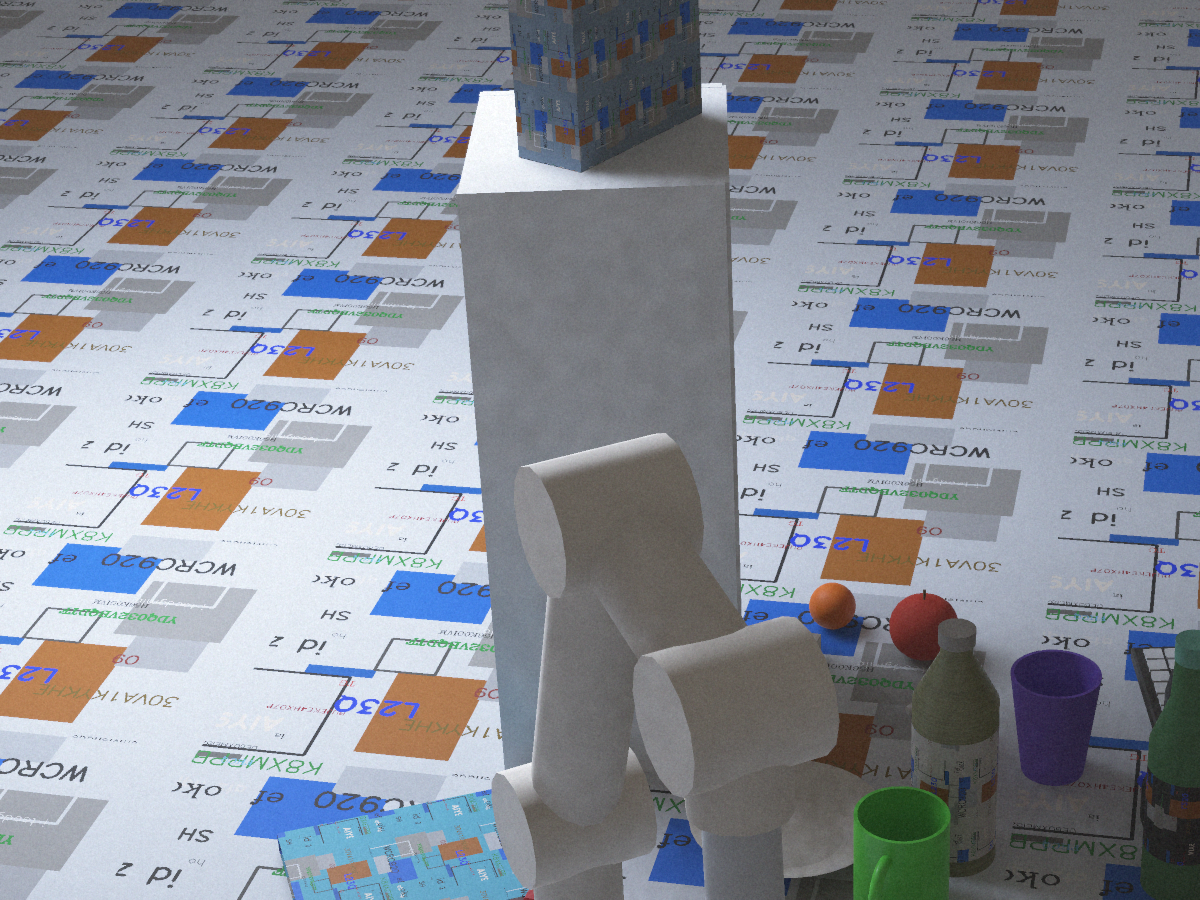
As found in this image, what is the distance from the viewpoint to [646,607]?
147.8 centimetres

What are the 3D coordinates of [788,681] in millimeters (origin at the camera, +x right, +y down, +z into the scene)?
(110, 135, 1425)

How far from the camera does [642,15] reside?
193.5cm

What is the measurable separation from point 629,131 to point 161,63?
218.7 centimetres

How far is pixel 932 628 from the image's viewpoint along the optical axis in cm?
224.5

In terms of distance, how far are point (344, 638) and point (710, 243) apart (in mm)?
664

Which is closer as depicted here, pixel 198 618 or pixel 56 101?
pixel 198 618

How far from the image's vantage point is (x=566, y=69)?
1891mm

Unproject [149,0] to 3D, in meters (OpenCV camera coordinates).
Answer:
(-0.796, -0.794, 4.302)

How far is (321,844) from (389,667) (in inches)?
11.91

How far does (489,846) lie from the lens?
6.657 feet

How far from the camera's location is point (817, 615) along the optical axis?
231.9 centimetres

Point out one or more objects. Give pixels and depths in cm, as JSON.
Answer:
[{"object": "book", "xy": [403, 855], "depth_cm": 202.4}, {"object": "ball", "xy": [832, 605], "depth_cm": 231.0}]

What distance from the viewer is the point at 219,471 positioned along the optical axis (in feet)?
8.835

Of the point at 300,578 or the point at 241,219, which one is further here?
the point at 241,219

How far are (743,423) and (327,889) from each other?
0.922m

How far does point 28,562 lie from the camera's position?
2.533 meters

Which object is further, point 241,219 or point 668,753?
point 241,219
